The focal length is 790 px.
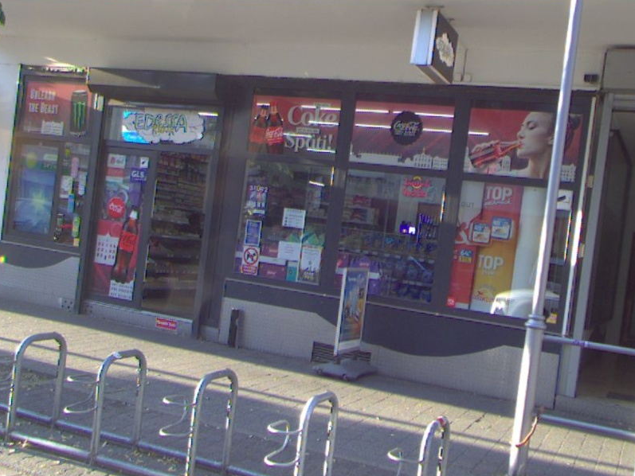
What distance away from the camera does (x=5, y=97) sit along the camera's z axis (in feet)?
38.0

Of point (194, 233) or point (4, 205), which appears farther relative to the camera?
point (194, 233)

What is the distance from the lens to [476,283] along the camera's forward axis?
8.71m

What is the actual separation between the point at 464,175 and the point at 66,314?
5674 millimetres

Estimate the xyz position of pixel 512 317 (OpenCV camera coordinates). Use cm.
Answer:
(213, 83, 849)

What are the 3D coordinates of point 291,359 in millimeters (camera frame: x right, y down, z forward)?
(-310, 1402, 9384)

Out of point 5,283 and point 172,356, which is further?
point 5,283

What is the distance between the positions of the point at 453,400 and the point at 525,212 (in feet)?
6.98

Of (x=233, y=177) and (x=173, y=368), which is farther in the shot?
(x=233, y=177)

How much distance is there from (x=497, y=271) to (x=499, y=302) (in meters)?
0.33

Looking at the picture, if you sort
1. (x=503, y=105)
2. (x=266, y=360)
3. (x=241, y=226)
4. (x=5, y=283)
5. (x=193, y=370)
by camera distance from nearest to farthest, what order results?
(x=193, y=370)
(x=503, y=105)
(x=266, y=360)
(x=241, y=226)
(x=5, y=283)

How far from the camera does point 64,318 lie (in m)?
10.4

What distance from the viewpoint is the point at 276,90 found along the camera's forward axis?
31.8ft

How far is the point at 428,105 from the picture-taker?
887cm

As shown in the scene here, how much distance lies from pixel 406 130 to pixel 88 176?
15.0 feet

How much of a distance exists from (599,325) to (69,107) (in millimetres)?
7902

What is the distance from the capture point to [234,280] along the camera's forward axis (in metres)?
9.84

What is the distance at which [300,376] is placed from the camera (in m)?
8.42

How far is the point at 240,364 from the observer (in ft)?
28.7

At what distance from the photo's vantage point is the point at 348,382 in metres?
8.38

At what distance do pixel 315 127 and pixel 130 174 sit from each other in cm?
286

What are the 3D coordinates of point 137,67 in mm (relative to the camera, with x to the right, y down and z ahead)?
(-2406, -2200, 10631)

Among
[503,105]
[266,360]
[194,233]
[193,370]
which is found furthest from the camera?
[194,233]
